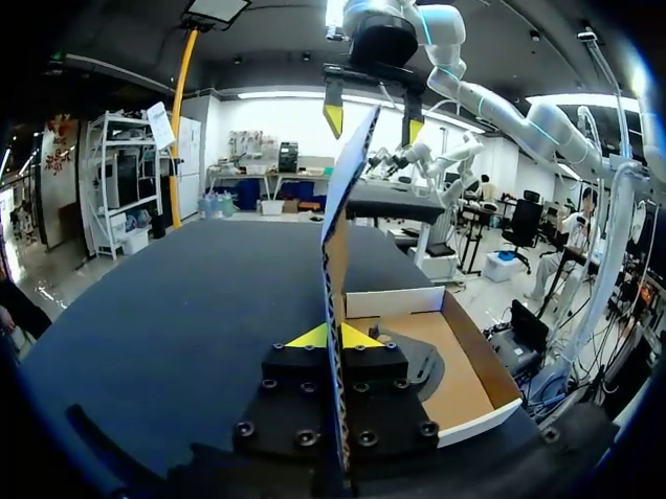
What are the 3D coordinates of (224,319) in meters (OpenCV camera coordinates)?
(-0.141, 0.092, 0.253)

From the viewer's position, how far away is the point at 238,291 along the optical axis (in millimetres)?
318

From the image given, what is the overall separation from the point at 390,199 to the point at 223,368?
144.4 centimetres

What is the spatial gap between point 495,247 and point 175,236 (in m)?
4.134

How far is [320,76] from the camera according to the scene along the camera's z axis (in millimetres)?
3523

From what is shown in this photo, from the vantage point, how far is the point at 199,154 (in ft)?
12.269

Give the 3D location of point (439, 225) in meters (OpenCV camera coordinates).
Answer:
(0.973, -0.218, 1.855)

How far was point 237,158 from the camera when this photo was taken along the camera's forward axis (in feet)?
14.331

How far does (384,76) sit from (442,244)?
76.61 inches

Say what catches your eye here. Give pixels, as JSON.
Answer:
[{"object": "lid", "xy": [336, 198]}]

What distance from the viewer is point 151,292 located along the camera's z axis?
271mm

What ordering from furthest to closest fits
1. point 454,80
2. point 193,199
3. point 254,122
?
point 254,122 → point 193,199 → point 454,80

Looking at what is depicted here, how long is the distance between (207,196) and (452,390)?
4205mm

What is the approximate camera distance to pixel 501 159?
14.330 feet

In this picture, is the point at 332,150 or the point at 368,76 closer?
the point at 368,76

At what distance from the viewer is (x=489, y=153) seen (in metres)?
4.515

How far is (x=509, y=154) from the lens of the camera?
423.7 cm

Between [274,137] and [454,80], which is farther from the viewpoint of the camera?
[274,137]
